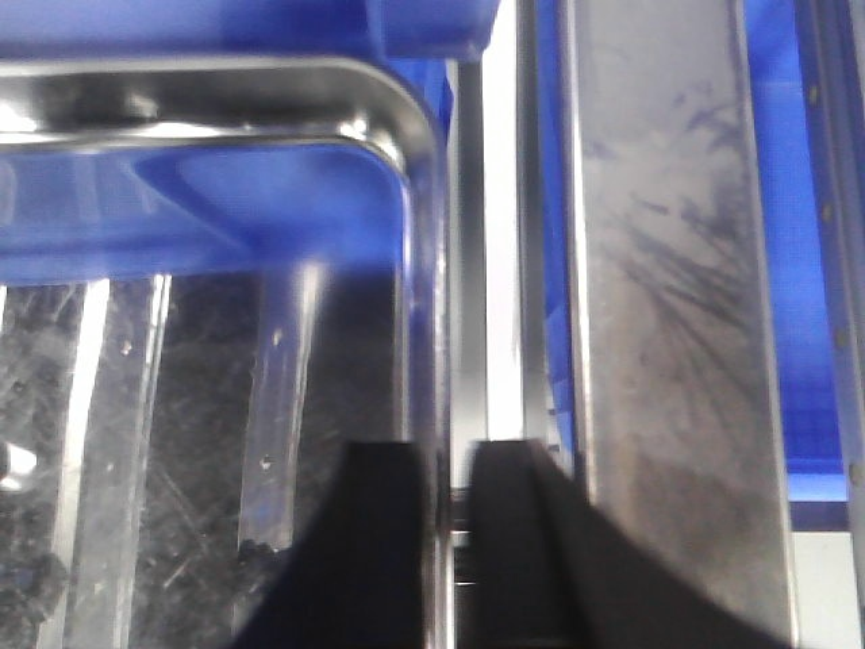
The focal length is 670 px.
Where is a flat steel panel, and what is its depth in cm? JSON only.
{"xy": [675, 340], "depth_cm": 12.1}
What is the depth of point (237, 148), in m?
0.142
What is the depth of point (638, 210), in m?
0.124
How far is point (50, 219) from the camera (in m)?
0.152
